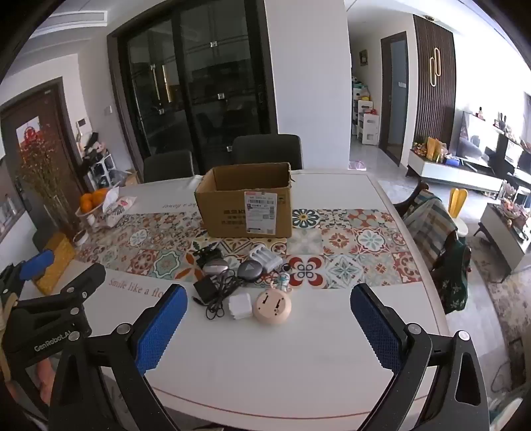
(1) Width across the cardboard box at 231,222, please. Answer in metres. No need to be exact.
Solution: 0.23 metres or so.
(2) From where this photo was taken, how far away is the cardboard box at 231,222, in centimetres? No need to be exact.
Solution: Roughly 51 centimetres.
